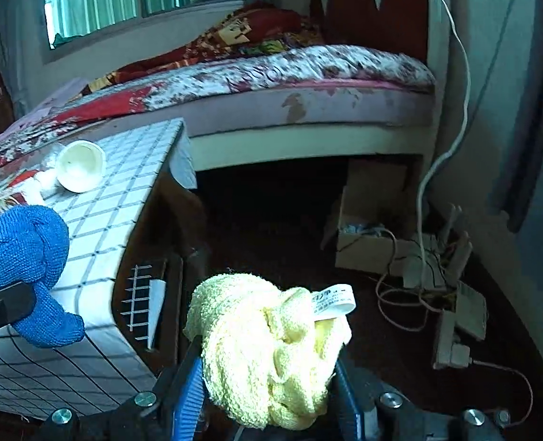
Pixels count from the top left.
Find a yellow cloth and give the pixel. -> (268,355)
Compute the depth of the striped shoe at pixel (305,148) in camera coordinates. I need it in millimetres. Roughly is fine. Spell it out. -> Can't see any striped shoe.
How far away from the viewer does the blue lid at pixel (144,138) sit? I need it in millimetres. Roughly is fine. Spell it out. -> Not in this picture.
